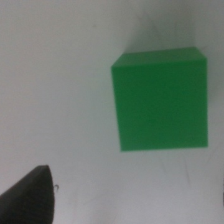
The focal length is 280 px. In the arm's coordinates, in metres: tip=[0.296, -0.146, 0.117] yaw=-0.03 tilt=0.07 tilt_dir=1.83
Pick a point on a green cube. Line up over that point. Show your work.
Green cube: at (161, 98)
Where the gripper would land: (140, 151)
Offset right in the picture ~ 0.011 m
Offset up in the picture ~ 0.029 m
Picture right, in the arm's axes = (cos(yaw), sin(yaw)) = (cos(-0.03), sin(-0.03)) = (1.000, -0.030)
Picture up, in the arm's axes = (-sin(yaw), cos(yaw)) = (0.030, 1.000)
Move = offset right * picture right + offset up * picture up = 0.011 * (1.000, -0.030) + 0.029 * (0.030, 1.000) = (0.012, 0.029) m
Target = tip + move = (0.296, -0.146) + (0.012, 0.029) = (0.308, -0.117) m
Length of the move = sqrt(0.012**2 + 0.029**2) = 0.031 m
Lined up already (within 0.02 m)? 0.031 >= 0.02, so no
